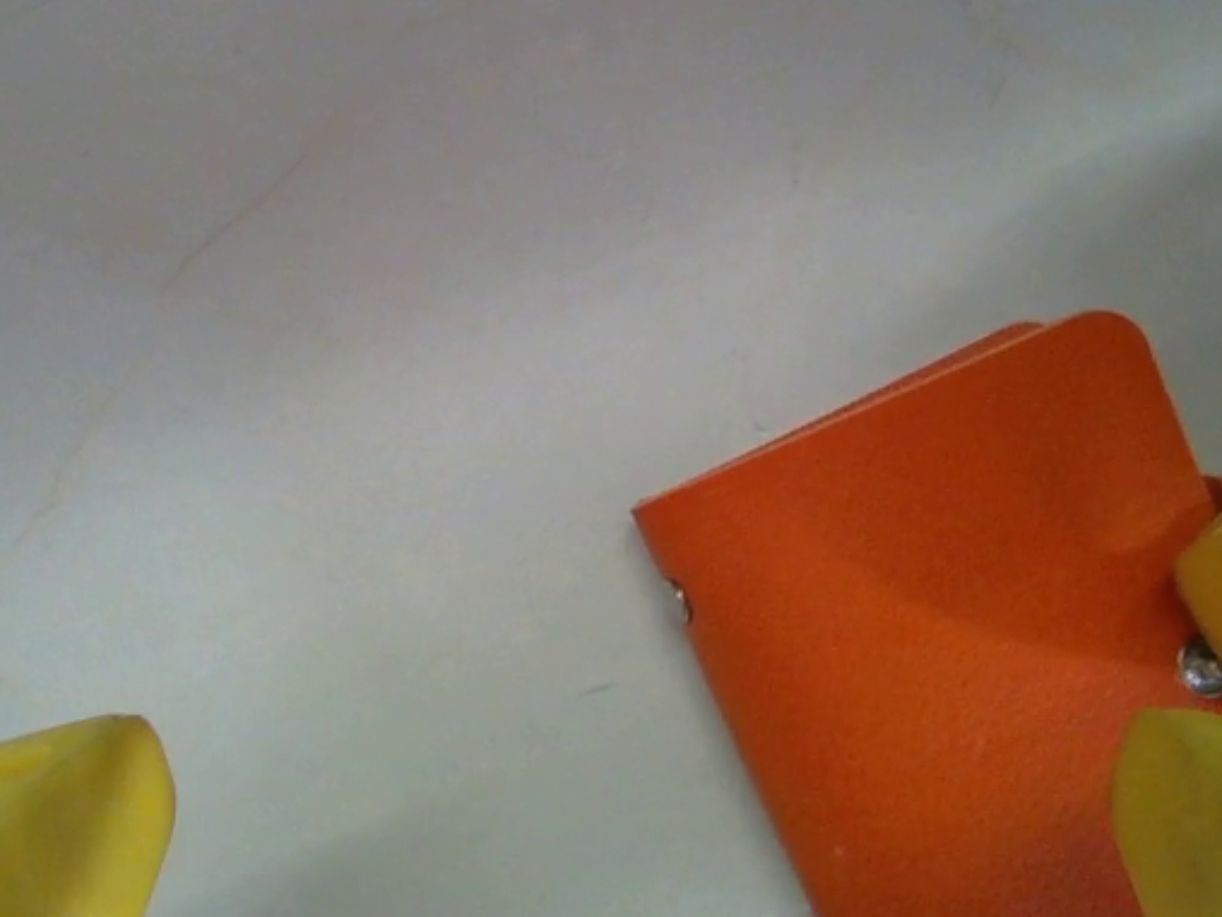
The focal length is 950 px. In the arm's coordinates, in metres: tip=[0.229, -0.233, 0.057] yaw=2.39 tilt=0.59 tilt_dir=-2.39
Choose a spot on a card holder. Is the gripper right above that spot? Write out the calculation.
Card holder: pixel (934, 677)
Spot straight below the gripper: (623, 695)
Offset right in the picture ≈ 0.041 m
Offset up in the picture ≈ 0.003 m
Picture right, in the arm's axes = (cos(yaw), sin(yaw)) = (cos(2.39), sin(2.39)) = (-0.731, 0.683)
Picture up, in the arm's axes = (-sin(yaw), cos(yaw)) = (-0.683, -0.731)
Move = offset right * picture right + offset up * picture up = 0.041 * (-0.731, 0.683) + 0.003 * (-0.683, -0.731) = (-0.032, 0.026) m
New position = tip + move = (0.229, -0.233) + (-0.032, 0.026) = (0.197, -0.207) m
Length of the move = sqrt((-0.032)^2 + 0.026^2) = 0.041 m
Lined up (within 0.02 m)? 0.041 >= 0.02, so no
